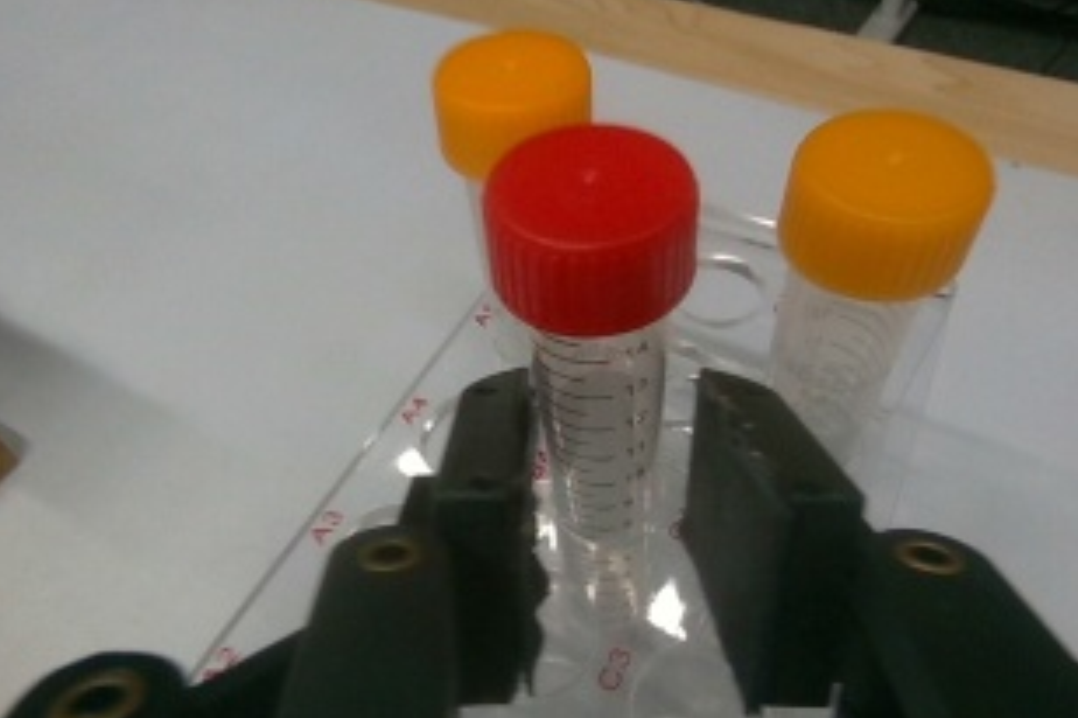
Q1. If the orange cap near (x=887, y=201) slides right in the image, does the sideways gap between it and the red cap near (x=593, y=190) get smaller?
Options: yes | no
A1. no

Q2. If the robot pushed the orange cap near (x=887, y=201) sideways toward the red cap near (x=593, y=190), would it push to the right or left, as seen by the camera?
Options: left | right
A2. left

